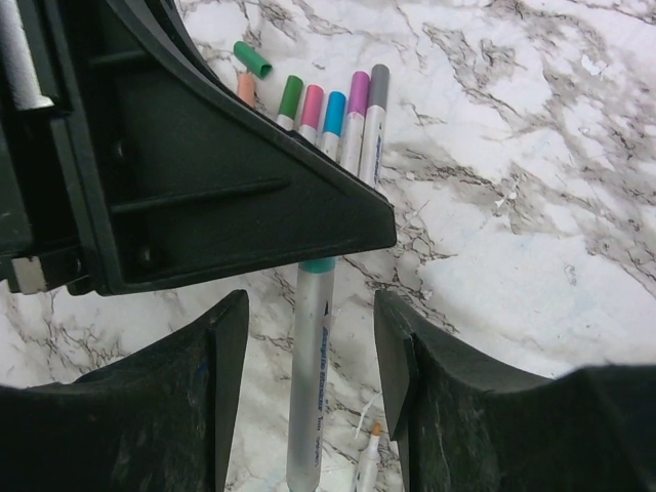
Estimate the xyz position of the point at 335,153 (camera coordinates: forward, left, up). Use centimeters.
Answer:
(27.4, -0.4, 6.4)

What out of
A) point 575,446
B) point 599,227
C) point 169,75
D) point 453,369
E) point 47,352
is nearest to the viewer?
point 575,446

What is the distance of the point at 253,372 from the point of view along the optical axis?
275mm

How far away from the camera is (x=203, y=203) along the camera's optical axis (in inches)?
4.64

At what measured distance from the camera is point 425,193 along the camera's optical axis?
0.268 m

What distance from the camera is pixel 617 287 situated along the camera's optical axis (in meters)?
0.242

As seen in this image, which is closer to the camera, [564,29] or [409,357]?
[409,357]

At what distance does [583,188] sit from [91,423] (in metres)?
0.284

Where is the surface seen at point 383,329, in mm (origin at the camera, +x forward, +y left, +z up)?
(119, -16, -24)

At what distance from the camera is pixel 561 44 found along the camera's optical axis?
264 millimetres

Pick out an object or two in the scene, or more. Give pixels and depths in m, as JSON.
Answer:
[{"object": "loose green cap", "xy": [251, 57], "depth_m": 0.291}]

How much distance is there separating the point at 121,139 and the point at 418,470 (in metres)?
0.110

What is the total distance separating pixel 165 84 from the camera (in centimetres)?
11.1

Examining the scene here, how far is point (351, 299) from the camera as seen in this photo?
0.883 feet

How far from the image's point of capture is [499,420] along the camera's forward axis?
1.92 inches

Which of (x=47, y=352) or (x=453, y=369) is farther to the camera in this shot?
(x=47, y=352)

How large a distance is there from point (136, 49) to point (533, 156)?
23.9cm

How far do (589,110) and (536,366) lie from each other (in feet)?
0.546
